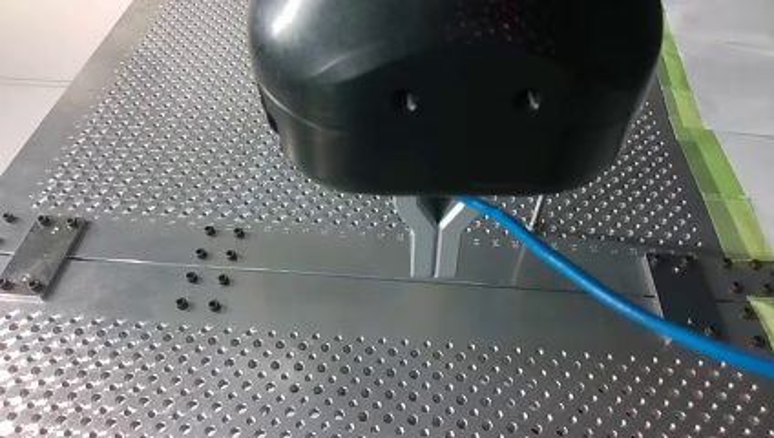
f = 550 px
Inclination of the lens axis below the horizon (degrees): 47 degrees
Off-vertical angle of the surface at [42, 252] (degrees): 89 degrees
